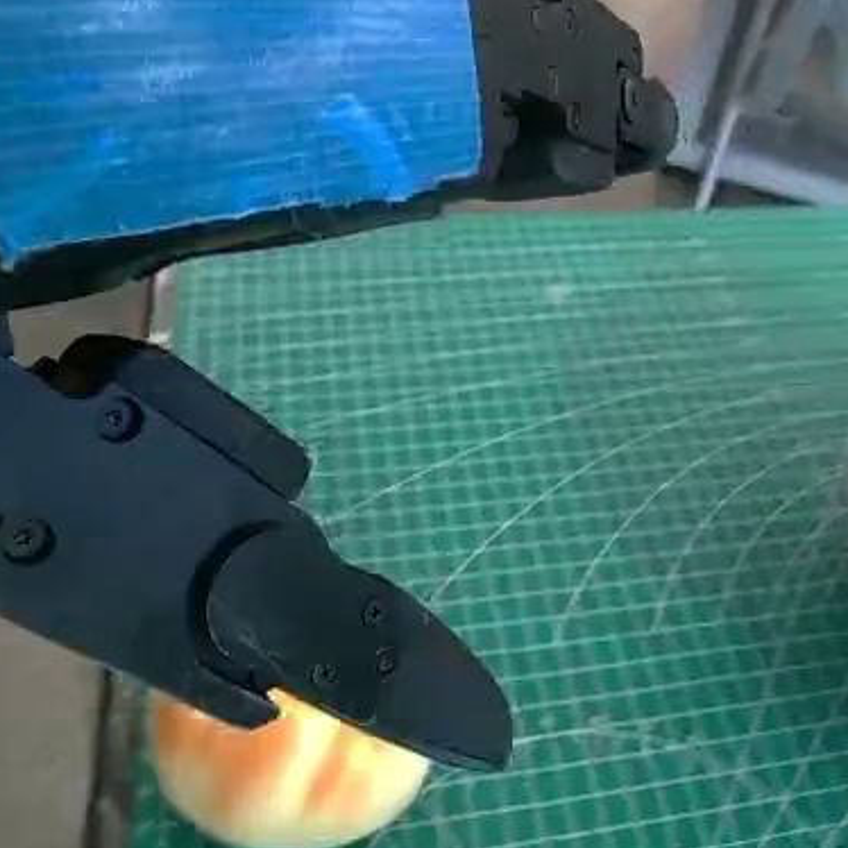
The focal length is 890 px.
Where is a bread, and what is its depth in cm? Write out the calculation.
Pixel: (300, 783)
Edge pixels: (157, 772), (427, 772)
Apparent size = 427 - 157 = 270 px
True size ≈ 7.0 cm
Distance = focal length · true size / apparent size = 890 · 7.0 / 270 = 23.1 cm
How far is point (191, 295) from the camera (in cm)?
39.9
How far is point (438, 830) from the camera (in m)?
0.256
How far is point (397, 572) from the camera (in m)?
0.313
